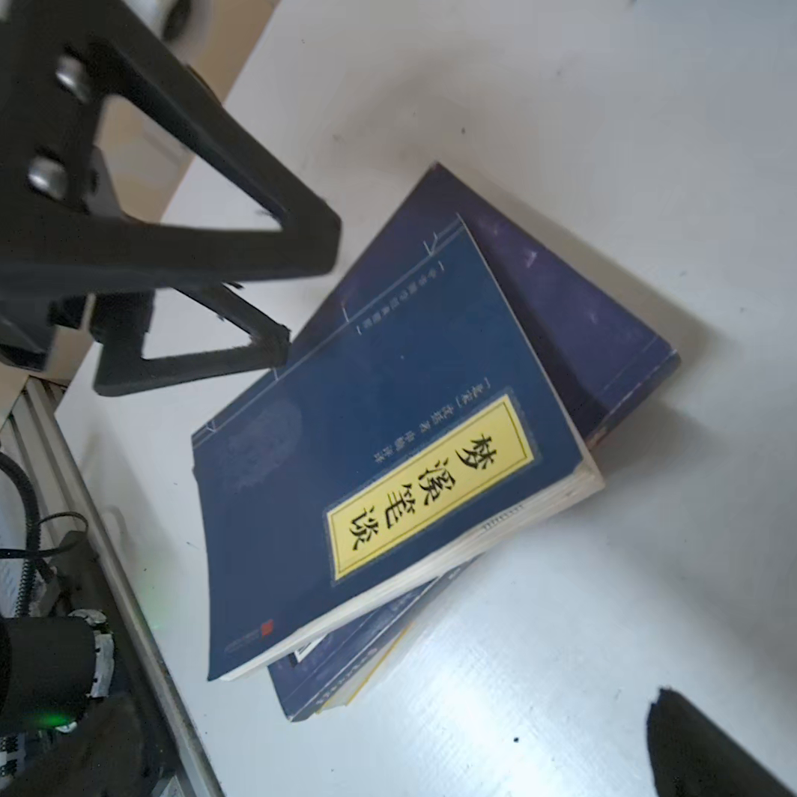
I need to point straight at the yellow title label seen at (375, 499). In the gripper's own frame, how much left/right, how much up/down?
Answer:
4 millimetres to the left, then 23 millimetres down.
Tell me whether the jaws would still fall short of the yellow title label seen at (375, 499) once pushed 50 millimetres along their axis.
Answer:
Yes.
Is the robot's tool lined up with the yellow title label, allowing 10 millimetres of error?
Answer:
No.
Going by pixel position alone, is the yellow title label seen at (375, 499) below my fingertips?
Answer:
No.
